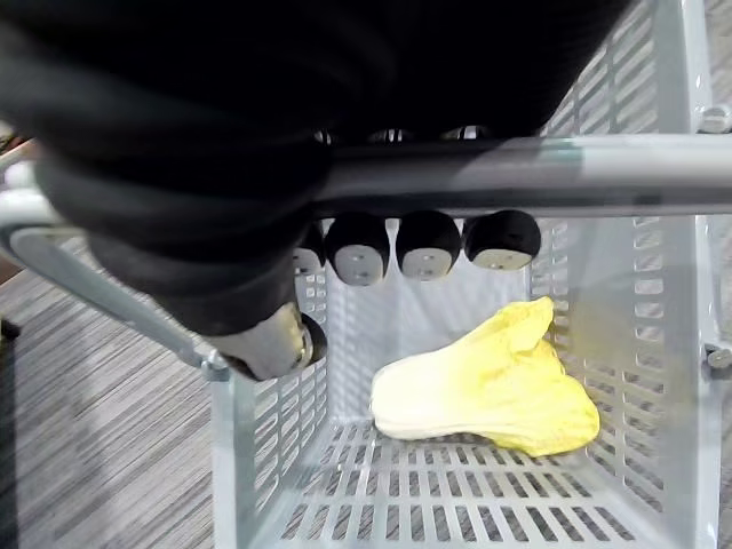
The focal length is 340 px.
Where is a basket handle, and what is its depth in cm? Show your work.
Position in the image: (548, 178)
Edge pixels: (520, 140), (521, 208)
Size in pixels = √((521 - 520)² + (208 - 140)²) = 68 px
True size ≈ 1.5 cm
Depth = focal length · true size / size in pixels = 340 · 1.5 / 68 = 7.5 cm
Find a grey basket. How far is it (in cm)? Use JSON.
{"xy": [675, 343], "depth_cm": 18.4}
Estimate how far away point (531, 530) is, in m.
0.208
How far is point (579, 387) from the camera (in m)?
0.268
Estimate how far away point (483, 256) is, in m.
0.087
